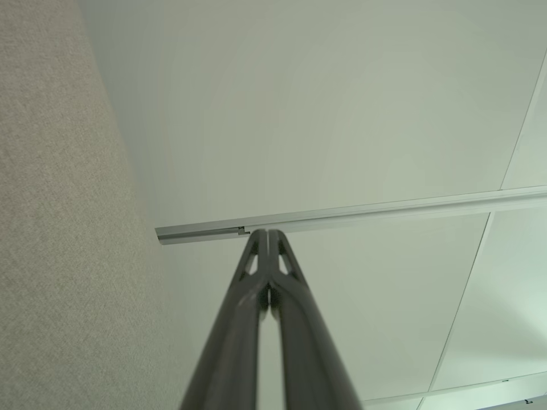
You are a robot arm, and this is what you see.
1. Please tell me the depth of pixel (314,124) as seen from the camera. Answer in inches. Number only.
26.8
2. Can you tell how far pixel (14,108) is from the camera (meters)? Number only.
0.193
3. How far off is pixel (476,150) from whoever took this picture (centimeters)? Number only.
74.7
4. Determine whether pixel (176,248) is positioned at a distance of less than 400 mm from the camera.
No
